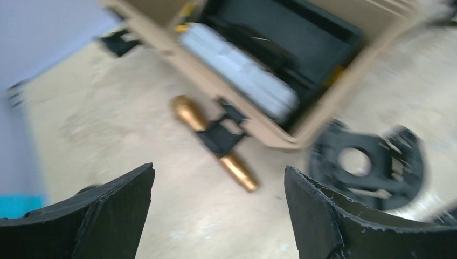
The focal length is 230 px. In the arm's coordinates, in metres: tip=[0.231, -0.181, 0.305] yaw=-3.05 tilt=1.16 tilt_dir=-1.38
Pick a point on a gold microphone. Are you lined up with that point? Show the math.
Gold microphone: pixel (189, 114)
Where the gripper would land if lowered vertically: (263, 191)
Gap right in the image ≈ -0.131 m
Gap up in the image ≈ 0.142 m
Image right, in the arm's axes = (cos(yaw), sin(yaw)) = (cos(-3.05), sin(-3.05)) = (-0.996, -0.091)
Image up, in the arm's axes = (-sin(yaw), cos(yaw)) = (0.091, -0.996)
Move = gap right × image right + gap up × image up = -0.131 × (-0.996, -0.091) + 0.142 × (0.091, -0.996) = (0.143, -0.130) m
Goal = tip + move = (0.231, -0.181) + (0.143, -0.130) = (0.374, -0.311) m
Distance to move = √(0.143² + (-0.130)²) = 0.193 m
Lined up (within 0.02 m)? 0.193 ≥ 0.02, so no
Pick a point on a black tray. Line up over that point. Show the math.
Black tray: pixel (300, 40)
Where the gripper would land if lowered vertically: (263, 191)
Gap right in the image ≈ 0.082 m
Gap up in the image ≈ 0.251 m
Image right, in the arm's axes = (cos(yaw), sin(yaw)) = (cos(-3.05), sin(-3.05)) = (-0.996, -0.091)
Image up, in the arm's axes = (-sin(yaw), cos(yaw)) = (0.091, -0.996)
Move = gap right × image right + gap up × image up = 0.082 × (-0.996, -0.091) + 0.251 × (0.091, -0.996) = (-0.059, -0.257) m
Goal = tip + move = (0.231, -0.181) + (-0.059, -0.257) = (0.172, -0.438) m
Distance to move = √((-0.059)² + (-0.257)²) = 0.264 m
Already lined up (within 0.02 m)? 0.264 ≥ 0.02, so no
